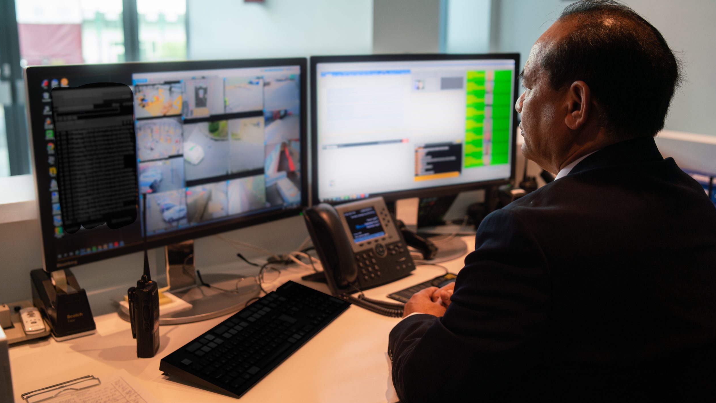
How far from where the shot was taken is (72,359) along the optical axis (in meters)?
1.03

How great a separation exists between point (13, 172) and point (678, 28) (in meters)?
4.01

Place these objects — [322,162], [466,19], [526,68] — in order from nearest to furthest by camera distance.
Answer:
[526,68]
[322,162]
[466,19]

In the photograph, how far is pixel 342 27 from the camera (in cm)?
242

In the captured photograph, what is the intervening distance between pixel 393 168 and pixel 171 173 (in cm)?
64

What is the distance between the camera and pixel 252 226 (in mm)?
1432

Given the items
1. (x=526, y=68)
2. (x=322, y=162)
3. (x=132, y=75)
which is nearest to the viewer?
(x=526, y=68)

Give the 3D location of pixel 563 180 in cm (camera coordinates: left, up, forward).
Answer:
(-30, 3, 81)

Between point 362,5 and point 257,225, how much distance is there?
1081 millimetres

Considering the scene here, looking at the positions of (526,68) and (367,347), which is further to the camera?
(367,347)

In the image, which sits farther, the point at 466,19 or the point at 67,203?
the point at 466,19

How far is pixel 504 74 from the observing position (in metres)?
1.70

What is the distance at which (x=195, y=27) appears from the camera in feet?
11.7

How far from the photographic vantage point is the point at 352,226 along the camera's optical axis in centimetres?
142

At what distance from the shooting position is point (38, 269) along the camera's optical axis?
1.20m

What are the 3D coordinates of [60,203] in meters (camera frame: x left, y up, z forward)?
(0.56, 0.00, 1.05)

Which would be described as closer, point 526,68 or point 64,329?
point 526,68

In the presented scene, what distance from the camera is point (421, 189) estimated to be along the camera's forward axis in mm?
1638

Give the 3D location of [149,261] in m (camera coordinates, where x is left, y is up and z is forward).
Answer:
(0.51, -0.15, 1.35)

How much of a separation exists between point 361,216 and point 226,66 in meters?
0.50

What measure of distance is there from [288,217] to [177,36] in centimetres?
333

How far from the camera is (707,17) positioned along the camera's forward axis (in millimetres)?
2016

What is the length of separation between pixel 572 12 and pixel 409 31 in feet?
4.51
